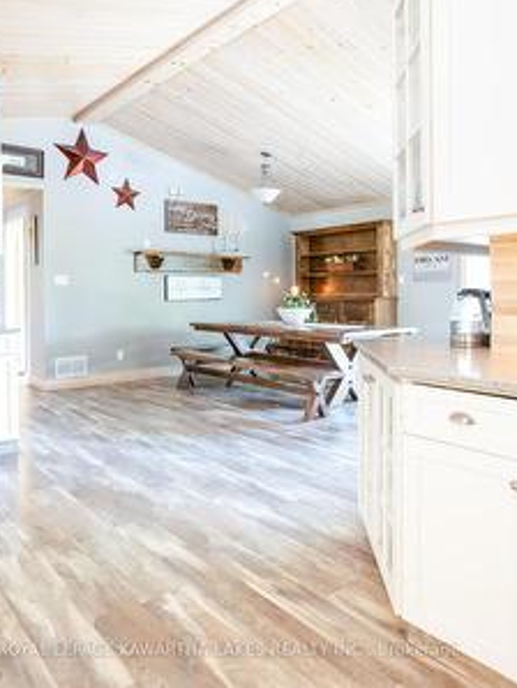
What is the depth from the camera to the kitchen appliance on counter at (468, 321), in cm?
233.6
